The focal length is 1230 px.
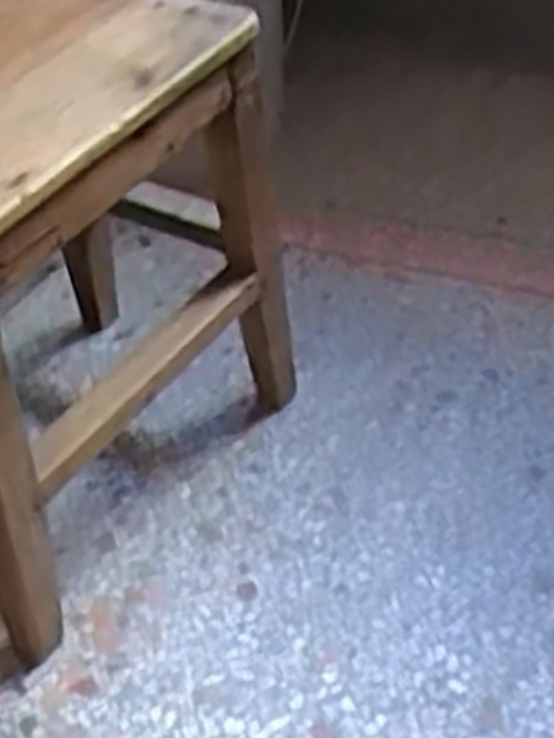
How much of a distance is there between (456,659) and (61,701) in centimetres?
26.6

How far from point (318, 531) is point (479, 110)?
0.638 m

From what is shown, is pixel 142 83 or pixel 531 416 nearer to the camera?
pixel 142 83

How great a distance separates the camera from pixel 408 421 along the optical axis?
101.7cm

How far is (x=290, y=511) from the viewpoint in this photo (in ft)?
3.114

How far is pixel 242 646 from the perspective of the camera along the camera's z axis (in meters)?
0.858

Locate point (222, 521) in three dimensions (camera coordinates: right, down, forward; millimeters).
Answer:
(-42, 117, 948)

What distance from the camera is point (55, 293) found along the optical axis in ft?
3.909

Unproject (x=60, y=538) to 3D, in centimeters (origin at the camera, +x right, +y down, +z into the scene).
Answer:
(-16.5, 12.9, 93.5)

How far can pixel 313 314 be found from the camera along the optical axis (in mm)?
1137

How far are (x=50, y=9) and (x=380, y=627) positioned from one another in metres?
0.493

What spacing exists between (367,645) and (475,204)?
558mm

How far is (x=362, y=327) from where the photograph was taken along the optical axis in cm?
111.4

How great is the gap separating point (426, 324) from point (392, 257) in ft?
0.360

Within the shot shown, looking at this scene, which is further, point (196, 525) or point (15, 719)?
point (196, 525)

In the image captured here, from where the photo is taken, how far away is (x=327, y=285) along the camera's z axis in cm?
116.2

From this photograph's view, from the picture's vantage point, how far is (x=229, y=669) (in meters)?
0.844

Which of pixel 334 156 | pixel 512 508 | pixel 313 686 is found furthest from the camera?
pixel 334 156

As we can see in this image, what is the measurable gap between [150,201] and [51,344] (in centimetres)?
20.0

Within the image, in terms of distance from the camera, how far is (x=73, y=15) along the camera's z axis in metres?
0.855

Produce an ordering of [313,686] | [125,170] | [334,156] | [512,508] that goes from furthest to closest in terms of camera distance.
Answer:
[334,156] → [512,508] → [313,686] → [125,170]

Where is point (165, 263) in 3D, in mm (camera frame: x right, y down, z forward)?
(-112, -106, 1227)

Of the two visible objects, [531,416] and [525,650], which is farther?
[531,416]
